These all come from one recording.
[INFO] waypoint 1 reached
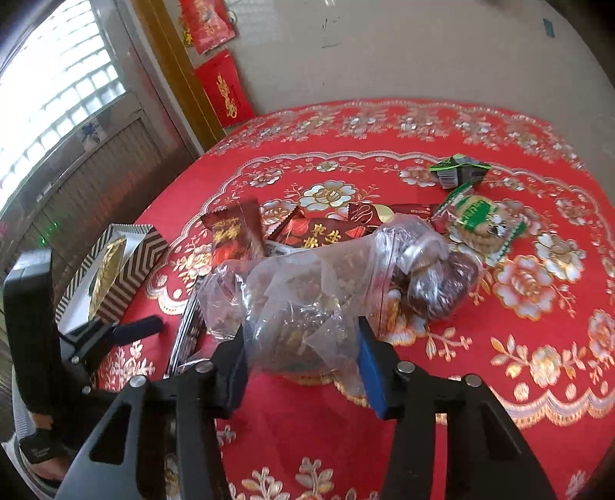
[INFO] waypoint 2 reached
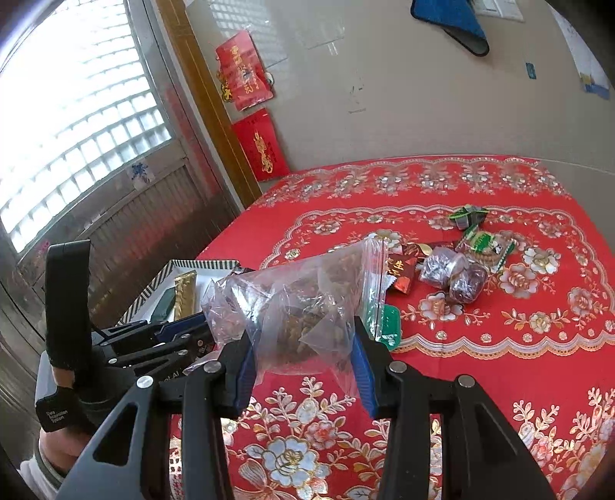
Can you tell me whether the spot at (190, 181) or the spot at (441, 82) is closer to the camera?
spot at (441, 82)

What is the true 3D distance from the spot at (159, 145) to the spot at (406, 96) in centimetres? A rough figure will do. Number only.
74

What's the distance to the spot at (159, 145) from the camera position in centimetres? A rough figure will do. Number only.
58

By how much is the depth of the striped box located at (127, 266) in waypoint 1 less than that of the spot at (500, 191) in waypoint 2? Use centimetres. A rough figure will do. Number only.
10

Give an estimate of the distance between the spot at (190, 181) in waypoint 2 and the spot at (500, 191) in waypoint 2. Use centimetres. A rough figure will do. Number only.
86

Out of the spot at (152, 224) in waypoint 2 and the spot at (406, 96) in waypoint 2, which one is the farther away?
spot at (152, 224) in waypoint 2

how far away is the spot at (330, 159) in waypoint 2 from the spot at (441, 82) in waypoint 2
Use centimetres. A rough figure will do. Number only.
43

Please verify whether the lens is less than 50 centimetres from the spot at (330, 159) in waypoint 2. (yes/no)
no

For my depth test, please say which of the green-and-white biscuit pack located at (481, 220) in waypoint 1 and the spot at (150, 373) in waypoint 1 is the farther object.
spot at (150, 373) in waypoint 1

